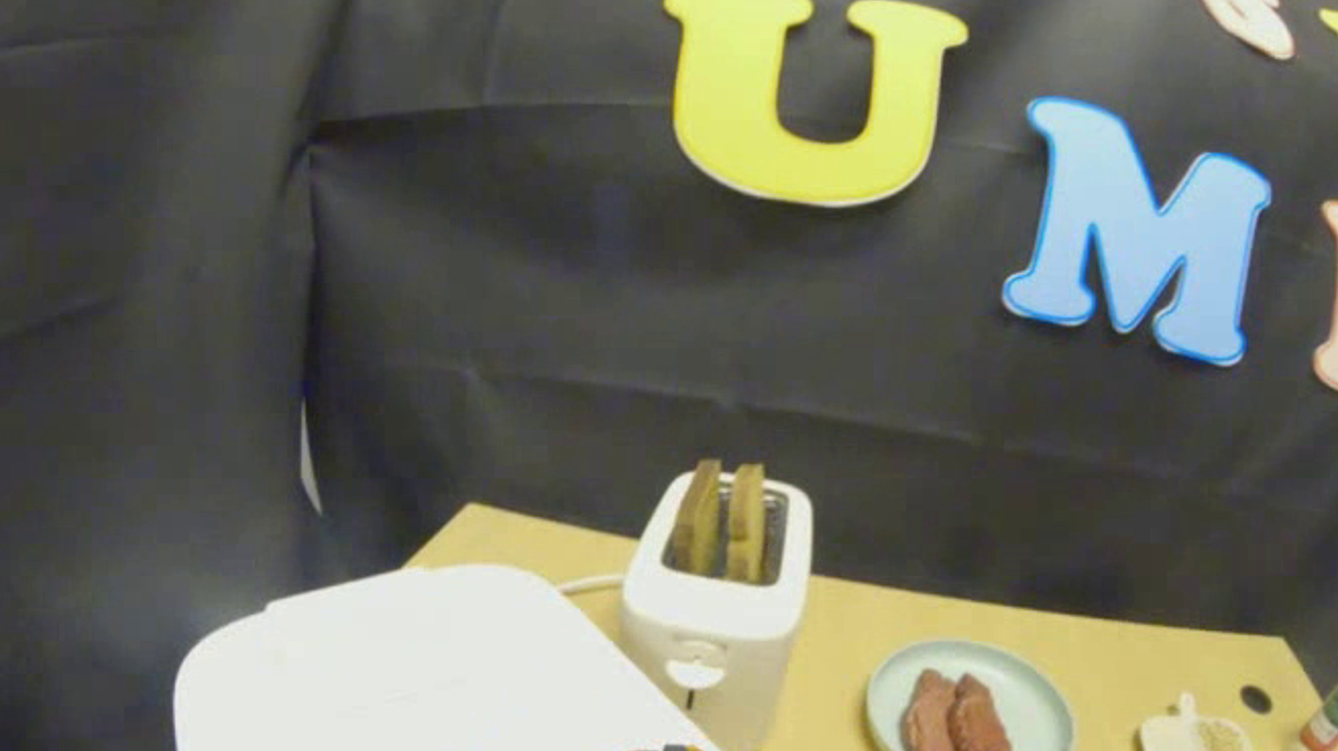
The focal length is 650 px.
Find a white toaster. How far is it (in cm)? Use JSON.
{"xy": [703, 627], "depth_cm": 44.9}
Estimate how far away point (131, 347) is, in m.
0.597
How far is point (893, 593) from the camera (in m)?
0.748
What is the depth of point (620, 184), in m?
0.704
